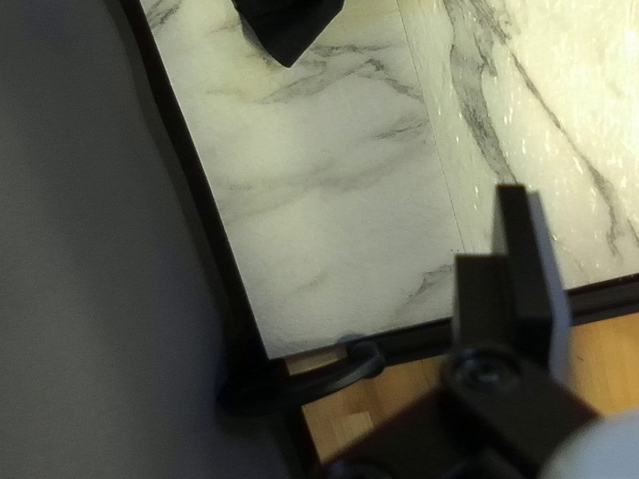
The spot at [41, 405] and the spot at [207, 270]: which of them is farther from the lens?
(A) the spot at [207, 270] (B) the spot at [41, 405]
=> A
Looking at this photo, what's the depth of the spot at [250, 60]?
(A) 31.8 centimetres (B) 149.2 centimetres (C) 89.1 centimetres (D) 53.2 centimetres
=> D
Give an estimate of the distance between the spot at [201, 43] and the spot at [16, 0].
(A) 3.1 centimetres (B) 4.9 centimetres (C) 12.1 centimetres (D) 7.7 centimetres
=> C
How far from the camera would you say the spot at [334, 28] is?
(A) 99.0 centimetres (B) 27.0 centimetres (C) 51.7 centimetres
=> C
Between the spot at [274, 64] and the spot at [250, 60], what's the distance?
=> 1.5 centimetres
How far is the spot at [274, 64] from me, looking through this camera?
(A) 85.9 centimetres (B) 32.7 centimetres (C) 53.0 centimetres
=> C
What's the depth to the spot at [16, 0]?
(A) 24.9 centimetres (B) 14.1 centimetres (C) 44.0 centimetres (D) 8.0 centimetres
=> C
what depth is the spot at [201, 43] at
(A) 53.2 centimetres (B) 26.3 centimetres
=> A
